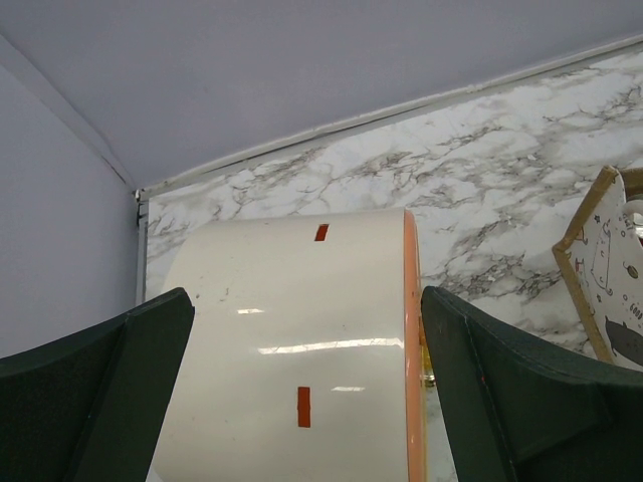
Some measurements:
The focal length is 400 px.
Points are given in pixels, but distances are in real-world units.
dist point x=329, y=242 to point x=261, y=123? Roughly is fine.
44 cm
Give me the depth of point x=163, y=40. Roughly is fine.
50 cm
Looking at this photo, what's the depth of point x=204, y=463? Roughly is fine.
24 cm
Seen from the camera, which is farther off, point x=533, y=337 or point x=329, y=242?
Point x=329, y=242
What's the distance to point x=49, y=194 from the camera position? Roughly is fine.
49 cm
